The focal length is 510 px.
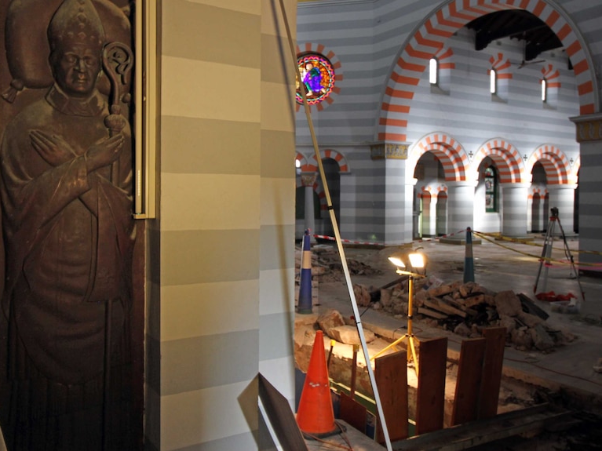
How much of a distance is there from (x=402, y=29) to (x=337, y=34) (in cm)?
207

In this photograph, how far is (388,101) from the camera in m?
14.3

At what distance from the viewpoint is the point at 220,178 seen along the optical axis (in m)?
2.35

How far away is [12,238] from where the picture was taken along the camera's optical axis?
2006 millimetres

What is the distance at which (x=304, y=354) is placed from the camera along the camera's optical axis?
5492mm

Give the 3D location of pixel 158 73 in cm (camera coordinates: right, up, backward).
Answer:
(-62, 66, -223)

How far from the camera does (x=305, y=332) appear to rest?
581 cm

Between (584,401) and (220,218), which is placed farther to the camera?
(584,401)

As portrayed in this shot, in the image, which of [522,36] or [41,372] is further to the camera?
[522,36]

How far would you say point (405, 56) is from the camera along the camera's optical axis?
13.8 m

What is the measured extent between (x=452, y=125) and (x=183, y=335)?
15714 millimetres

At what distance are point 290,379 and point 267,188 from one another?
1.01 metres

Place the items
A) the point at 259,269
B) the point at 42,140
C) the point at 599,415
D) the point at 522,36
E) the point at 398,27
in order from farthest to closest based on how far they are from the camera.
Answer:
the point at 522,36 → the point at 398,27 → the point at 599,415 → the point at 259,269 → the point at 42,140

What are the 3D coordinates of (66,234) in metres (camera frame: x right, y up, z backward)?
(-0.96, -0.04, -2.11)

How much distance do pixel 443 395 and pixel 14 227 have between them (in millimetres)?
3068

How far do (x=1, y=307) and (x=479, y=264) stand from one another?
11161mm

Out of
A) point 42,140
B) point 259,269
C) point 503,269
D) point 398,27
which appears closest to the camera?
point 42,140

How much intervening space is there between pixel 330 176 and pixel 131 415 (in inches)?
605

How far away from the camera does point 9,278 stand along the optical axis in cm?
201

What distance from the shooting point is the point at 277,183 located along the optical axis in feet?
8.61

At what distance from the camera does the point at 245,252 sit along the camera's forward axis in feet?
7.99

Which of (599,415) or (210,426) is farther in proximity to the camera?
(599,415)

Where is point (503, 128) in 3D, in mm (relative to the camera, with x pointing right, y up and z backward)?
(7058, 3392, -17653)
